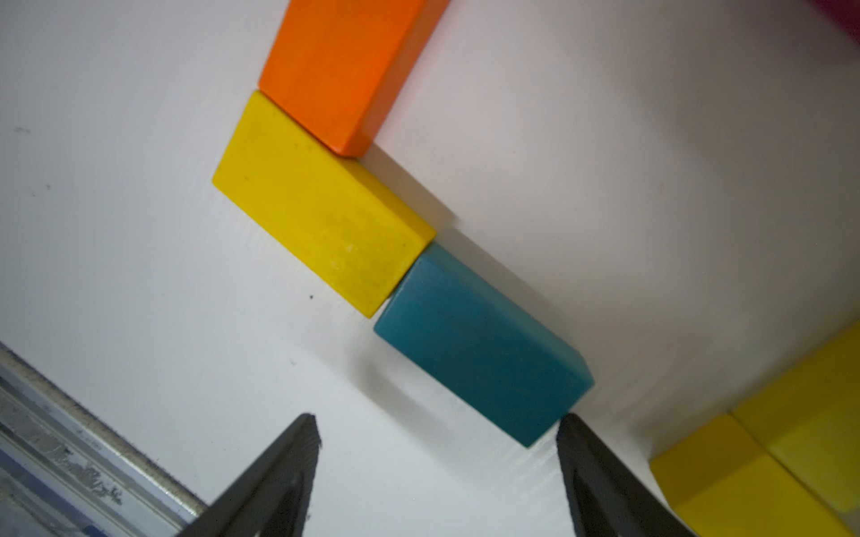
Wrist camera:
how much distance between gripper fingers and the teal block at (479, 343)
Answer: About 34 millimeters.
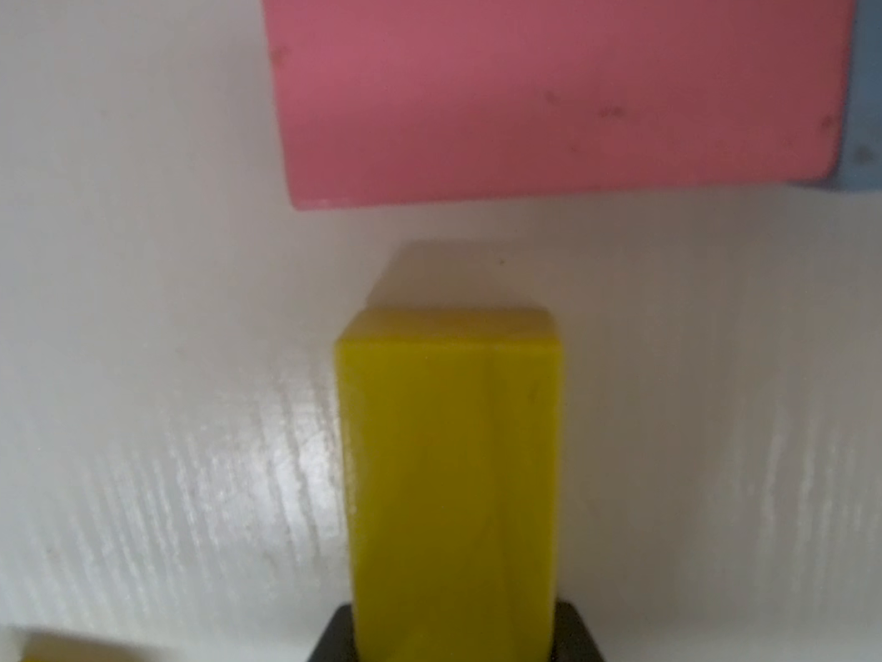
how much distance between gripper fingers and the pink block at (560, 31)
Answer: About 89 millimeters.
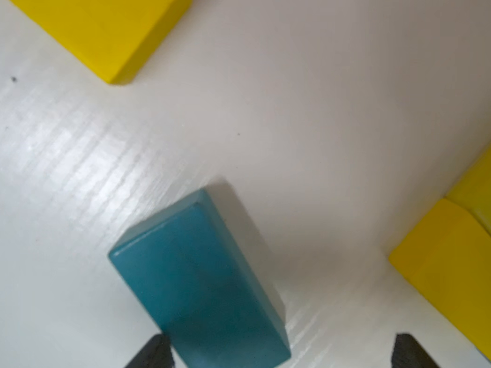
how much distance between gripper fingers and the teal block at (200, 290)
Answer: About 30 millimeters.
